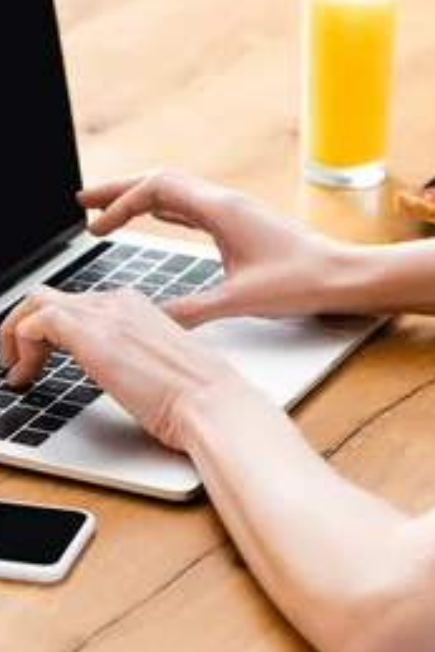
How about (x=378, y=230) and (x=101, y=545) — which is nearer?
(x=101, y=545)

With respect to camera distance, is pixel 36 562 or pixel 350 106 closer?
pixel 36 562

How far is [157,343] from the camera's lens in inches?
51.1

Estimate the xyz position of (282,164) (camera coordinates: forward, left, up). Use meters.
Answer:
(1.72, -0.05, 0.13)

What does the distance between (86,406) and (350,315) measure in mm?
233

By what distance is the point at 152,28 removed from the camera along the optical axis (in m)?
1.96

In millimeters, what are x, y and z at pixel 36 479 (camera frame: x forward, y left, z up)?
(1260, 104, -88)

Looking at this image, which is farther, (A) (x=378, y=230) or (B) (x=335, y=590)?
(A) (x=378, y=230)

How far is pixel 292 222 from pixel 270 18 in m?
0.55

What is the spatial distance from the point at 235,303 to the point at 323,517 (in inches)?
12.0

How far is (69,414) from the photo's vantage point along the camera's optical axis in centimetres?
131

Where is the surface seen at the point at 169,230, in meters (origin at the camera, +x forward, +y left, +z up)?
(1.59, 0.03, 0.07)

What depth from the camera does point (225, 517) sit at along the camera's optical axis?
47.1 inches

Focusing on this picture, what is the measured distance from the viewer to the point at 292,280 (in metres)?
1.43

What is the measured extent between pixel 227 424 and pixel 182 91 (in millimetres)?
651

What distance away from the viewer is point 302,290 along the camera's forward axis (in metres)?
1.44

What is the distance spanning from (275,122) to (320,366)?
44 cm

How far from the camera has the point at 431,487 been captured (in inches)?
49.6

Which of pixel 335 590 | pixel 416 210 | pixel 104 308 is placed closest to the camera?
pixel 335 590

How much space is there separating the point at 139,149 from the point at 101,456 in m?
0.50

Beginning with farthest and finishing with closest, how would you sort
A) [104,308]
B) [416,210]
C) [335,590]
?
[416,210] > [104,308] > [335,590]

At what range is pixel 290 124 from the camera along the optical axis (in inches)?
70.3

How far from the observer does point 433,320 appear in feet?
4.87
